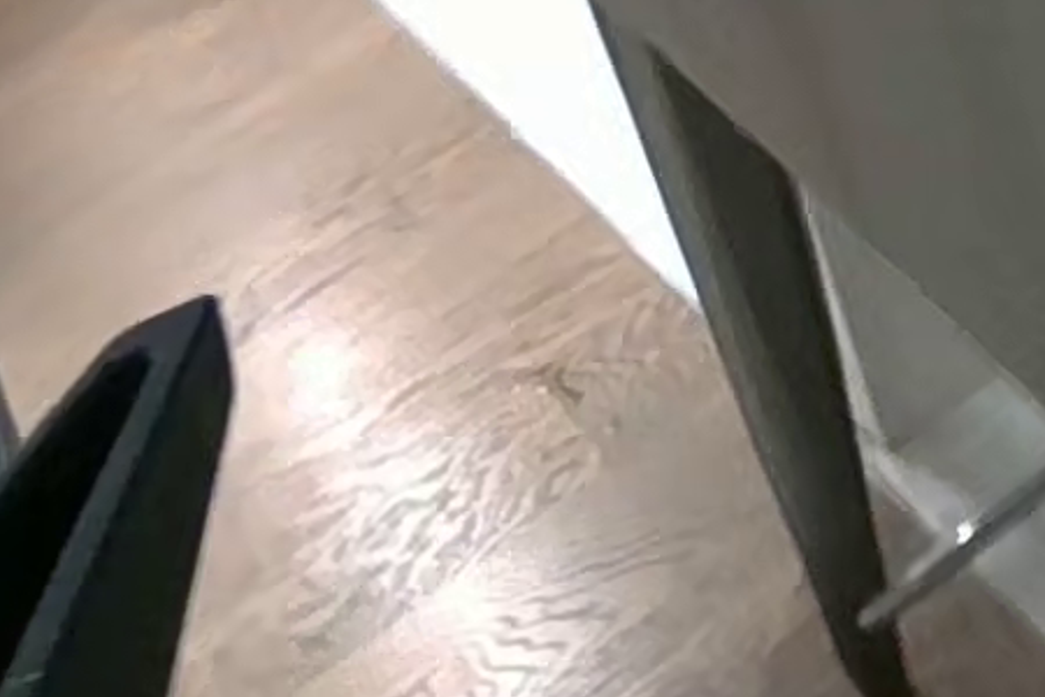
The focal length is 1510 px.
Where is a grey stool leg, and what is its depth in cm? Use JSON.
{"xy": [734, 203], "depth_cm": 61.4}
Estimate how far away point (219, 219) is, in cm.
146.7
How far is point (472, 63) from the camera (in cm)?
147.5
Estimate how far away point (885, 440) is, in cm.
102.1
